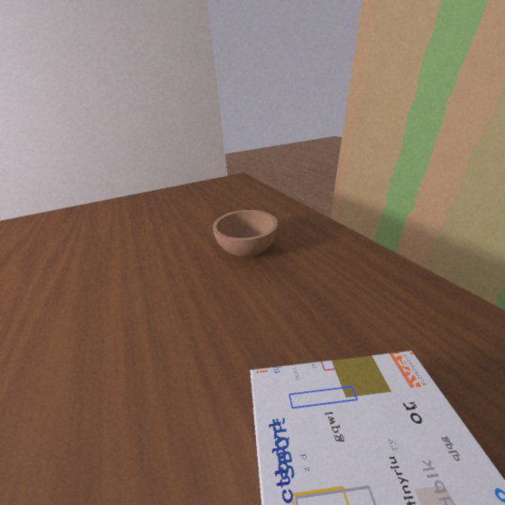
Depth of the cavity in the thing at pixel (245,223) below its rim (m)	0.03
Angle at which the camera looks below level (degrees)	34
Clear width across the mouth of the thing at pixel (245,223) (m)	0.07
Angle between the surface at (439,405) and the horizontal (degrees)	0
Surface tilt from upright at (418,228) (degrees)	0
